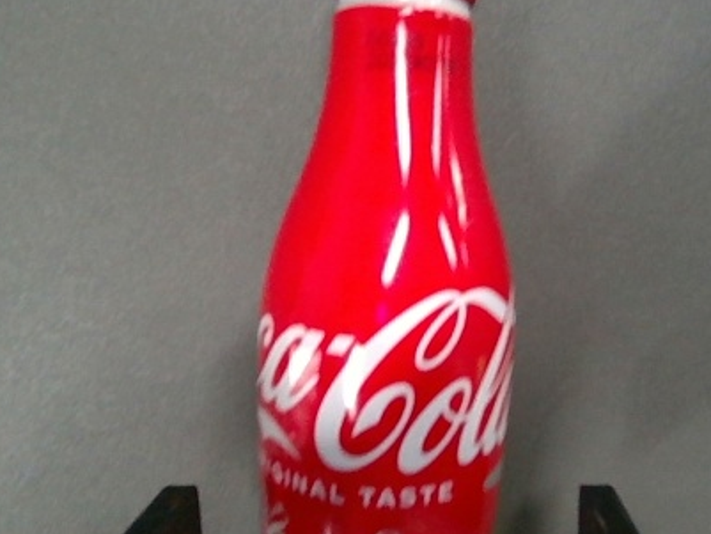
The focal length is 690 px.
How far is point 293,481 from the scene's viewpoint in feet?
0.401

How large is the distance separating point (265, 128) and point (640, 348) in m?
0.107

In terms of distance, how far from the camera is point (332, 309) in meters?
0.115

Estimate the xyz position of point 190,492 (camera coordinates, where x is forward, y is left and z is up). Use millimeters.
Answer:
(142, 33, -45)

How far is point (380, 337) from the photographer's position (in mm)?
114

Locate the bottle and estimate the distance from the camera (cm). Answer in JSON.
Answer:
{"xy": [390, 284], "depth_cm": 11.4}

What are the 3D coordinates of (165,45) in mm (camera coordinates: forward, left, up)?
(157, 42, 50)

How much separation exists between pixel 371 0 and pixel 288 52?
4.2 centimetres

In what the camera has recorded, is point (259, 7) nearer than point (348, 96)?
No

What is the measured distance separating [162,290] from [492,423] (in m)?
0.084

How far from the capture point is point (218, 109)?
15.9cm

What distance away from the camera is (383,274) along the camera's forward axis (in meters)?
0.114

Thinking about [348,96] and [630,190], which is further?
[630,190]

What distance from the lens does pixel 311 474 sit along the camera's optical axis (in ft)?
0.393

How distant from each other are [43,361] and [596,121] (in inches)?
5.61

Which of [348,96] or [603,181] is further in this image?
[603,181]

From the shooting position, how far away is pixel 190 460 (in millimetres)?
171

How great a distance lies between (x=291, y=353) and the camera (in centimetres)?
11.9
